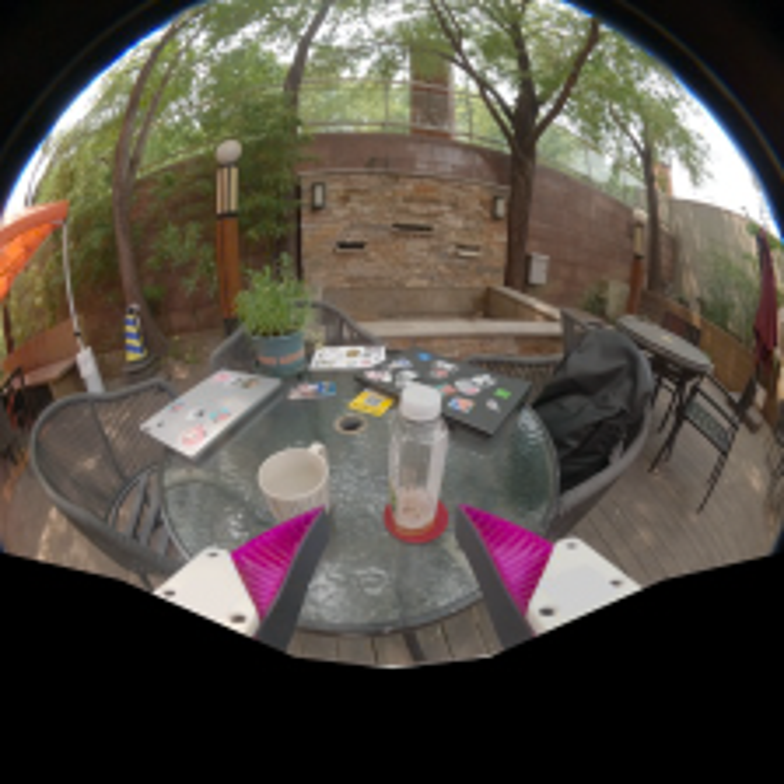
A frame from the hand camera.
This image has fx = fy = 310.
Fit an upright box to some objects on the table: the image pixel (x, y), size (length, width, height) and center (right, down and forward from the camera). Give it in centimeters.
white mug: [292, 481]; [9.3, 8.7, 8.2]; [-12.4, 13.5, 36.7] cm

